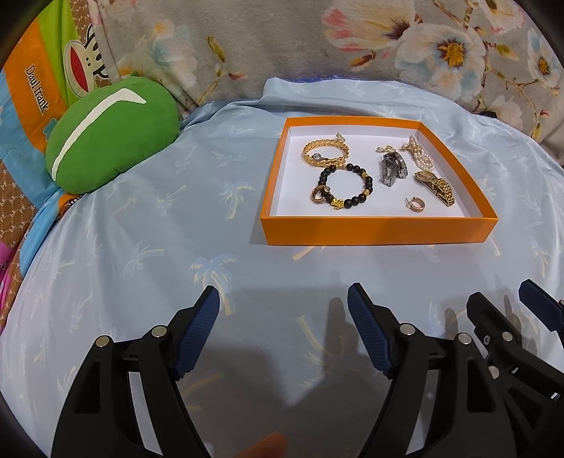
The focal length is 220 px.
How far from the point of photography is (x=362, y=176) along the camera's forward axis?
21.4 centimetres

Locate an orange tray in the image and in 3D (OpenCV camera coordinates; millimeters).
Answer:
(377,230), at (68, 2, 145)

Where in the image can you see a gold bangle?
(326, 153)

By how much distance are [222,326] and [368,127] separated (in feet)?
0.99

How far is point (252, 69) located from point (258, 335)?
458 mm

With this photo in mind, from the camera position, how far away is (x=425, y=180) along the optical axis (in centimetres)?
19.3

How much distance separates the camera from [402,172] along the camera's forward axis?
8.12 inches

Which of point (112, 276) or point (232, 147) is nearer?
point (112, 276)

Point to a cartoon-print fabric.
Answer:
(35, 88)

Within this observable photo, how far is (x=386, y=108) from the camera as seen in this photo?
0.913ft

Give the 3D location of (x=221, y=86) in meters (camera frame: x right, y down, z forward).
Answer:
(-0.135, -0.317, 0.395)

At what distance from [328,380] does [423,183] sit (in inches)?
8.41

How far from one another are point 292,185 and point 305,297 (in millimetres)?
126

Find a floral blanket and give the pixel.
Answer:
[352,45]

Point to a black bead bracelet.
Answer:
[343, 188]

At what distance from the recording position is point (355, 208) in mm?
188

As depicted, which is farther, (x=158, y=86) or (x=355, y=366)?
(x=158, y=86)

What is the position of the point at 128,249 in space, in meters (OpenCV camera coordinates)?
(-0.161, 0.022, 0.186)

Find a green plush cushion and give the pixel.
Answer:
(105, 134)

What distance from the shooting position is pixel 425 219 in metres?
0.13

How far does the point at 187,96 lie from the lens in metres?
0.42

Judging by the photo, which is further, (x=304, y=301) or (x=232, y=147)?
(x=232, y=147)

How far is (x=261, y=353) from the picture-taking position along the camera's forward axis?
113 millimetres
